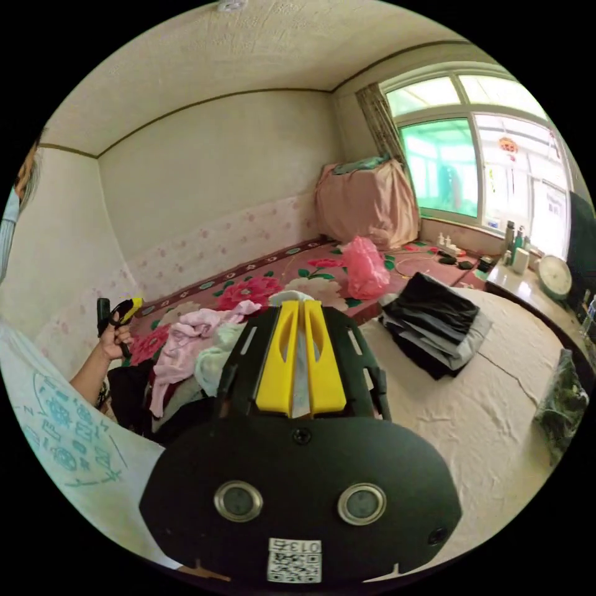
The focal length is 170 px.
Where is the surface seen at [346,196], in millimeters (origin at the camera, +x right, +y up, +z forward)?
(511, 1122, 1611)

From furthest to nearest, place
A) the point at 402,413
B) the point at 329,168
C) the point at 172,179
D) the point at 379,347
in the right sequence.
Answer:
the point at 329,168
the point at 172,179
the point at 379,347
the point at 402,413

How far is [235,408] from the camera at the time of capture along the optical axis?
0.057 metres

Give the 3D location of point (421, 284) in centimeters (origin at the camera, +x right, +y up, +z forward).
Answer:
(47.6, 7.0, 57.2)

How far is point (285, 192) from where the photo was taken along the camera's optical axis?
181.0cm

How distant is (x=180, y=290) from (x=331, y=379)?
7.212ft

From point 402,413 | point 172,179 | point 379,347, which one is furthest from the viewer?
point 172,179

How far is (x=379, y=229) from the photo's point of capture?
148.2cm

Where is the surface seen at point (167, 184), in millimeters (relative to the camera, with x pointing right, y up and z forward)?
(-1399, 1248, 1275)

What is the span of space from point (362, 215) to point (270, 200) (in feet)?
3.386

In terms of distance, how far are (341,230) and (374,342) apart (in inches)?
61.01

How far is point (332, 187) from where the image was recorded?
1722mm

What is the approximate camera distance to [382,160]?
1.335 metres

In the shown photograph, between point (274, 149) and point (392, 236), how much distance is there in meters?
1.635

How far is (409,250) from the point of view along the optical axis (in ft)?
4.520

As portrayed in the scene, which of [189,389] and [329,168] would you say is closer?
[189,389]

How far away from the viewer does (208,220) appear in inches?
63.56

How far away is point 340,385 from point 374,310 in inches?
29.42

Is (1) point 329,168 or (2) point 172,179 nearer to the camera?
(2) point 172,179

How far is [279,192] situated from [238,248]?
813 millimetres

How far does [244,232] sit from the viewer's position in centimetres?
182.9

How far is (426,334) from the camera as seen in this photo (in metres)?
0.448

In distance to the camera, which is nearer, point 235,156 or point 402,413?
point 402,413
